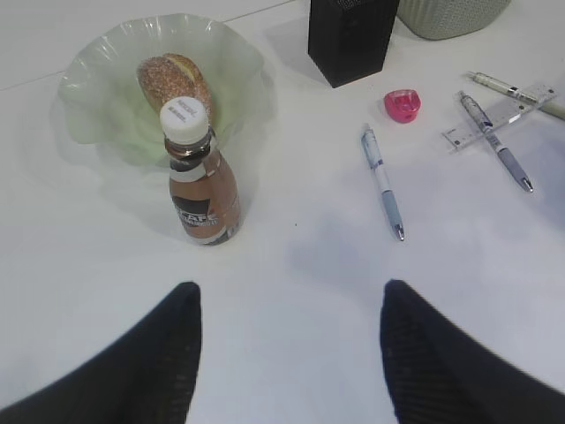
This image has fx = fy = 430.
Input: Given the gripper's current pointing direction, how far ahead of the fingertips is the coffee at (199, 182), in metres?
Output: 0.221 m.
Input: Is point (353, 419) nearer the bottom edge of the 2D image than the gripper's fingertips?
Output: Yes.
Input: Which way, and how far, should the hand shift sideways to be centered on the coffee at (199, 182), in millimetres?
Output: Left by 70 mm.
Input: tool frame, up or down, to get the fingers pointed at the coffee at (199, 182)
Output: Down.
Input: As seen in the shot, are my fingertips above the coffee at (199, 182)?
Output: No.
